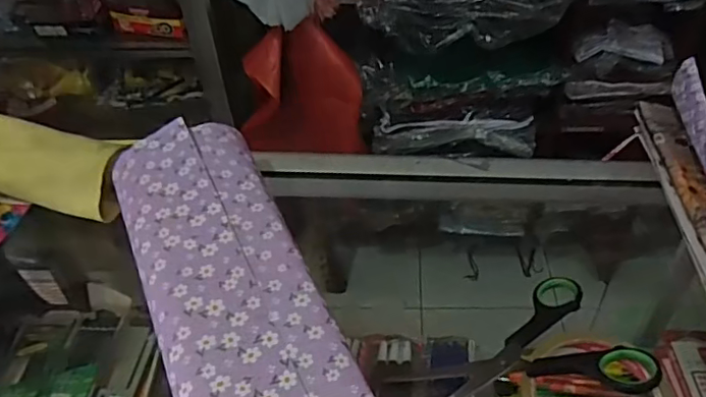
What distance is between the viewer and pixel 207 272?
0.350 m

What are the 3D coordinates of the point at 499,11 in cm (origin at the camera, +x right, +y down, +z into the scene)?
(27.3, -34.6, 104.2)

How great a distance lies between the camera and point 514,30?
107.9 centimetres

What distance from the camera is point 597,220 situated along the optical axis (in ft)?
5.119

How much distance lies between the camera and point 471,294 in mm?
1725

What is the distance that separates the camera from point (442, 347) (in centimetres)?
60.9

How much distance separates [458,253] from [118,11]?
1.100m

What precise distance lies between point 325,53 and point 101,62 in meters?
0.610

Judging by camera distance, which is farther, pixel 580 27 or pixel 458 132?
pixel 458 132

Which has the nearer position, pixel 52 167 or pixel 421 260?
pixel 52 167

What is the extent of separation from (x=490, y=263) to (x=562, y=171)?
1.271 meters

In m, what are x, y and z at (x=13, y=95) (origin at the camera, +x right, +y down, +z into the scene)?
(-0.825, -0.254, 1.474)

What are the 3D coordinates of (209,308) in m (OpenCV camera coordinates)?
(-0.080, 0.062, 0.333)

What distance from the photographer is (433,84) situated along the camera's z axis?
1.193 meters

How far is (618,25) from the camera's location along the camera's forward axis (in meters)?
1.089

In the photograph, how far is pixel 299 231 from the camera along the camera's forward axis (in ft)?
4.788

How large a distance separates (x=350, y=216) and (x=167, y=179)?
42.88 inches

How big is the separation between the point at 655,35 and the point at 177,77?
3.488 feet

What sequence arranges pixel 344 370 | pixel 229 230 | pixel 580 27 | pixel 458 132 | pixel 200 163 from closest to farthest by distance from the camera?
pixel 344 370, pixel 229 230, pixel 200 163, pixel 580 27, pixel 458 132

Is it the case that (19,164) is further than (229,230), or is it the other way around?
(19,164)

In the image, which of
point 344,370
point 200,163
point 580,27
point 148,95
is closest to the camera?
point 344,370

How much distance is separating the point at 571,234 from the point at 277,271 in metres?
1.435

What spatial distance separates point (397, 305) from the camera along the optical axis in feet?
5.434
